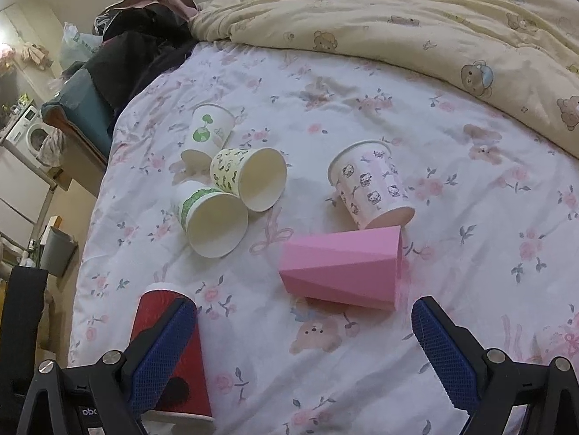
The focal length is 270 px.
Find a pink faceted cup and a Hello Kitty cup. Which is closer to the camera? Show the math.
Pink faceted cup: pixel (345, 270), depth ≈ 19.1 cm
Hello Kitty cup: pixel (370, 186), depth ≈ 22.0 cm
Comparison: 19.1 < 22.0
Closer: pink faceted cup
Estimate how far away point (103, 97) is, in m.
0.50
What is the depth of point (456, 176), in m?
0.25
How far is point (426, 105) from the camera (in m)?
0.31
